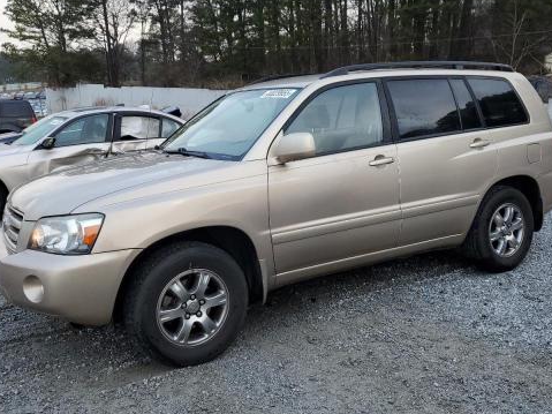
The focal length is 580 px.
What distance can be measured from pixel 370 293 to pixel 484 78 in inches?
86.4

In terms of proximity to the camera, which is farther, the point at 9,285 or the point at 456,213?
the point at 456,213

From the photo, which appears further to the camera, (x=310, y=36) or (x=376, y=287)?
(x=310, y=36)

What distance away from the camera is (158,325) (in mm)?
3511

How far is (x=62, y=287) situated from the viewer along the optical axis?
330 centimetres

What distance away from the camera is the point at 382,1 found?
3362 cm

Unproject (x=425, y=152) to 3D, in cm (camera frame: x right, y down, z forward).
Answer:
(119, -43, 463)

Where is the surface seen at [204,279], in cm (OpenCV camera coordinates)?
(-45, 46, 365)

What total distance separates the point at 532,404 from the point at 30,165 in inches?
287

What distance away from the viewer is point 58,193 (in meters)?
3.69

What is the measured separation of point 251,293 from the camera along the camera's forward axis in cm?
411

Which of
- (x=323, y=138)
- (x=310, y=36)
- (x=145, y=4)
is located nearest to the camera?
(x=323, y=138)

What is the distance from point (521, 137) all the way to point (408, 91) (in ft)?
4.30

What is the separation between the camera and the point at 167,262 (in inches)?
138

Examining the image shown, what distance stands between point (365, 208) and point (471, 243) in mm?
1371

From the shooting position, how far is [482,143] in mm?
4977

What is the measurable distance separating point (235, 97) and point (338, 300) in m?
1.90

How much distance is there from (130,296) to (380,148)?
84.5 inches

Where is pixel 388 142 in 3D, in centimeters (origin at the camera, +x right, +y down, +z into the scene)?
(87, -50, 448)

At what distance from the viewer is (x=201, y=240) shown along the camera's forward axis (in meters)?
3.83

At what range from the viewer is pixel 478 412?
10.3 ft

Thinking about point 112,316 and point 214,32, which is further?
point 214,32

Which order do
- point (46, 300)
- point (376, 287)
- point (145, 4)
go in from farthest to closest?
point (145, 4), point (376, 287), point (46, 300)
